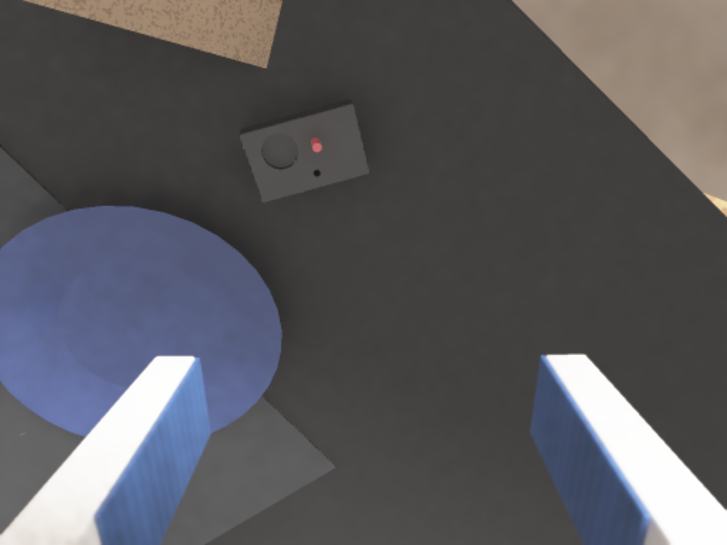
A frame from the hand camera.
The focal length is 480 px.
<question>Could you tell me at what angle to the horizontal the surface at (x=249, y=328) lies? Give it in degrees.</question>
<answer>24 deg</answer>
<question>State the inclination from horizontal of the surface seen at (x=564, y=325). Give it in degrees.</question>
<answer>0 deg</answer>
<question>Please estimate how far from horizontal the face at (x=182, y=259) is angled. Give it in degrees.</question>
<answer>21 deg</answer>
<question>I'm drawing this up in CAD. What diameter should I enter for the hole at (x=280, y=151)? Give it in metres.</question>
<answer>0.024 m</answer>
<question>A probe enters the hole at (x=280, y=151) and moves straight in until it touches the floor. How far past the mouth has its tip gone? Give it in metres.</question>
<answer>0.006 m</answer>
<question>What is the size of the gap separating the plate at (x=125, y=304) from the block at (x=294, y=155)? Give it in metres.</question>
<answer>0.039 m</answer>
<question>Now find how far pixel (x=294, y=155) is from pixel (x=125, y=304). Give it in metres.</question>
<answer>0.179 m</answer>
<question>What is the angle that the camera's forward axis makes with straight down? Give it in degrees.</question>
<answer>28 deg</answer>
